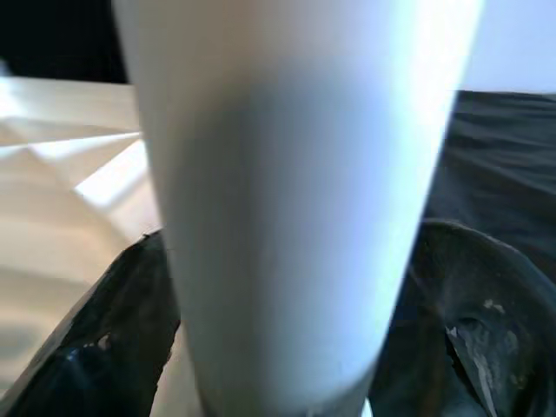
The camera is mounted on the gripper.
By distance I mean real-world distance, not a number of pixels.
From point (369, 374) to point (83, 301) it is 6cm.
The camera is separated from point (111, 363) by 6cm.
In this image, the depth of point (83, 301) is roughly 7cm.
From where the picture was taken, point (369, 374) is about 7cm away.
